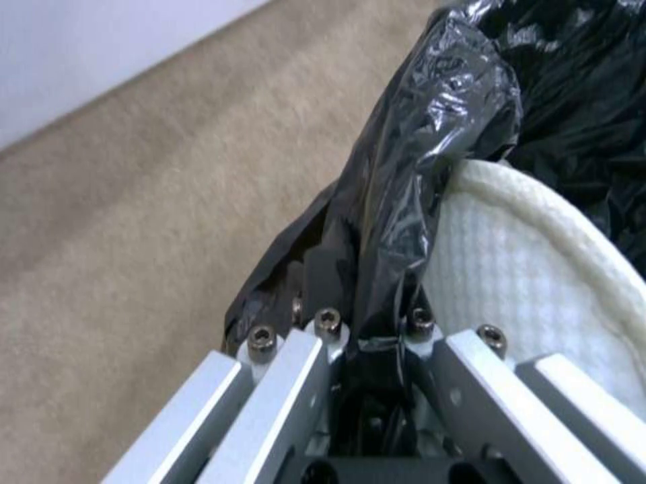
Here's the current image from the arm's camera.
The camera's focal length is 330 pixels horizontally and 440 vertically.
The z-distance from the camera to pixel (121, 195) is 528 mm.
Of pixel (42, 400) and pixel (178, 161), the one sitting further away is pixel (178, 161).
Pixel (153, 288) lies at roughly 492 mm from the camera.
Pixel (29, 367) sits 402 mm from the camera.
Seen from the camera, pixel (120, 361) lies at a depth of 440 mm.
